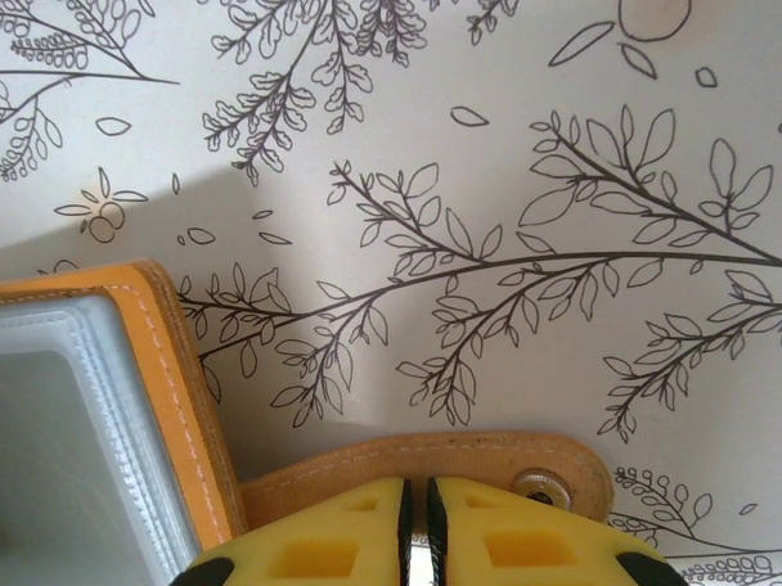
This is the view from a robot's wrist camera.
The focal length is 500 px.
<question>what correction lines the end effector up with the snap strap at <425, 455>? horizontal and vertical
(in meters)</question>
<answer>right by 0.001, then up by 0.010</answer>
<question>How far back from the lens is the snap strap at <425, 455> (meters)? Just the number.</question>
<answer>0.089</answer>
